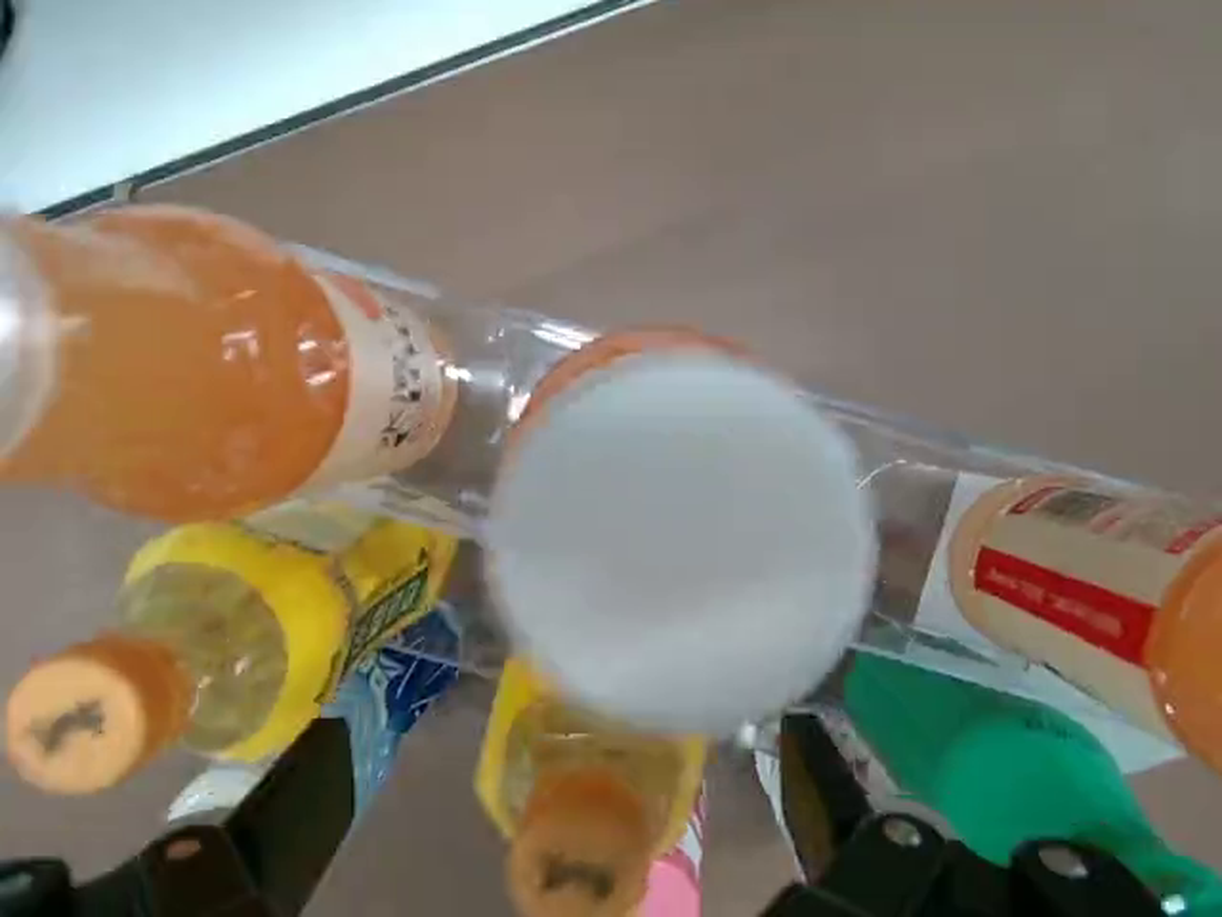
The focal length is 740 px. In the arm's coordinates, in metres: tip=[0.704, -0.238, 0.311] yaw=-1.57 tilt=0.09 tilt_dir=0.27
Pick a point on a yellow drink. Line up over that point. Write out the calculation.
Yellow drink: at (575, 793)
Where the gripper would land: (613, 534)
Offset right in the image: about 0.000 m
Offset up in the image: about -0.022 m
Image right, in the arm's axes = (cos(yaw), sin(yaw)) = (cos(-1.57), sin(-1.57)) = (0.001, -1.000)
Image up, in the arm's axes = (-sin(yaw), cos(yaw)) = (1.000, 0.001)
Move = offset right * image right + offset up * image up = 0.000 * (0.001, -1.000) + (-0.022) * (1.000, 0.001) = (-0.022, 0.000) m
Goal = tip + move = (0.704, -0.238) + (-0.022, 0.000) = (0.682, -0.238) m
Distance to move = sqrt((-0.022)^2 + 0.000^2) = 0.022 m
Lined up to begin with (within 0.02 m)? 0.022 >= 0.02, so no
